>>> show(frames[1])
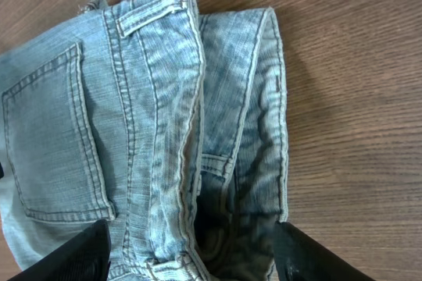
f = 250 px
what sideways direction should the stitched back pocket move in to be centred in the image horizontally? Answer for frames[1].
right

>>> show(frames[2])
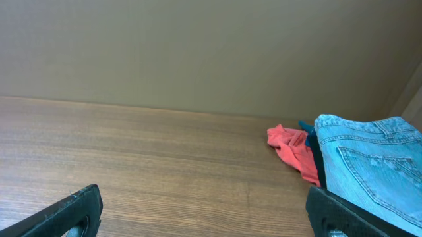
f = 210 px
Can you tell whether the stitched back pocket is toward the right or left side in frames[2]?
right

